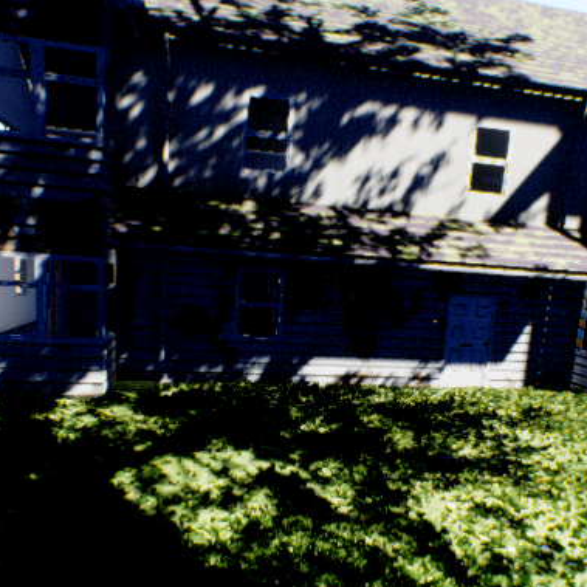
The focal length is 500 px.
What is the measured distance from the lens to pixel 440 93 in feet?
36.5

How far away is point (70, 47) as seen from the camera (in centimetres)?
901

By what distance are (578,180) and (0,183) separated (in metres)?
12.0

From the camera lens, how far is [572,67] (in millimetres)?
12343

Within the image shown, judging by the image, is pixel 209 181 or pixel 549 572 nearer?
pixel 549 572

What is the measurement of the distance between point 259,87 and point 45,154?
427 centimetres

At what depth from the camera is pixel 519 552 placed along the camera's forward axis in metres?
5.31

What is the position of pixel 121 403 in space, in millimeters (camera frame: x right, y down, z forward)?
(-3198, 2097, 9261)

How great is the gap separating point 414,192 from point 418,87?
7.12 ft

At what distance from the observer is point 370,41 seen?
11263 millimetres

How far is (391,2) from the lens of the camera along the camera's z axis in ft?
45.5

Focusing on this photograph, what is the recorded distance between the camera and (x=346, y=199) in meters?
11.0

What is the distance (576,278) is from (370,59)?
20.3 ft

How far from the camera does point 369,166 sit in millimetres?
11002

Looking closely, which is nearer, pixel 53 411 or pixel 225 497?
pixel 225 497

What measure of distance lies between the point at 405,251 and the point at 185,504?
21.4 feet

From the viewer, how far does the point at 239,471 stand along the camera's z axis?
677 cm

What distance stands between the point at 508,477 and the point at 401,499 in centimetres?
199

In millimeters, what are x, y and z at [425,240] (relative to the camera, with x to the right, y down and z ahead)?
(2787, -1057, 10480)

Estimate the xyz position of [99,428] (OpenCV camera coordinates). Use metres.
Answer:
(-3.08, 2.19, 7.89)

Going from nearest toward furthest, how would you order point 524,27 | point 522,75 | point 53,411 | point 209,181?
point 53,411 < point 209,181 < point 522,75 < point 524,27

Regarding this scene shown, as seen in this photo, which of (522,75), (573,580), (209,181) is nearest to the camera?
(573,580)

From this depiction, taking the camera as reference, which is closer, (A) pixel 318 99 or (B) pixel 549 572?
(B) pixel 549 572
